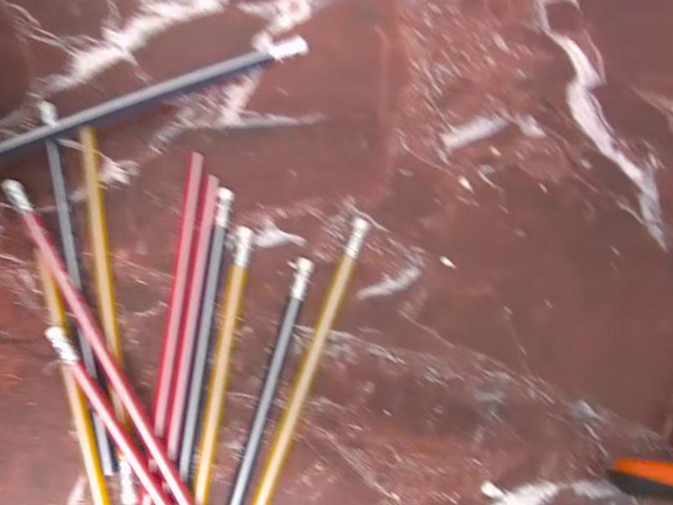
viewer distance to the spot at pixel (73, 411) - 25.2 centimeters
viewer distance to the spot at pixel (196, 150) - 29.9 centimeters
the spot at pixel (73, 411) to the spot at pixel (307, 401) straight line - 11.6 centimeters
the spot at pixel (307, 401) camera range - 27.2 centimeters
